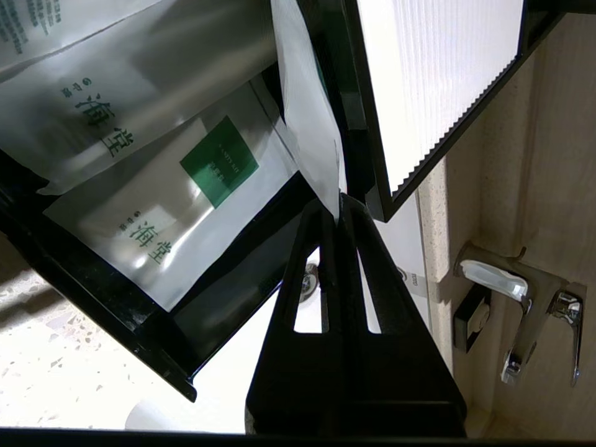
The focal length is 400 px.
**Identify the one closer to the camera: the spot at pixel (208, 138) or the spot at pixel (70, 131).**
spot at pixel (70, 131)

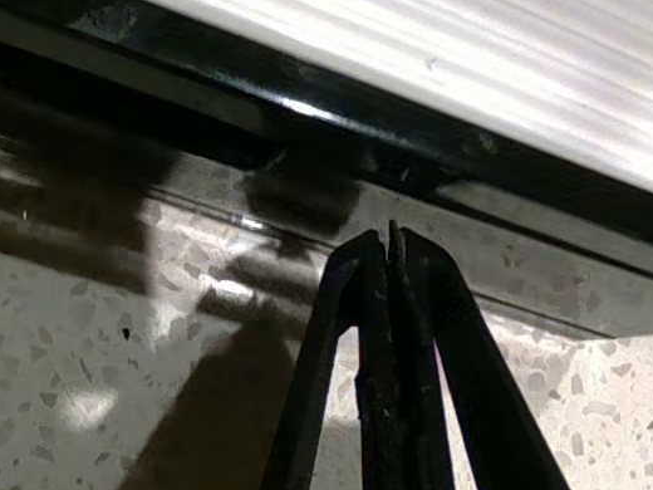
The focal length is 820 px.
**Identify the one closer to the camera: the spot at pixel (249, 205) or the spot at pixel (373, 5).**
spot at pixel (373, 5)

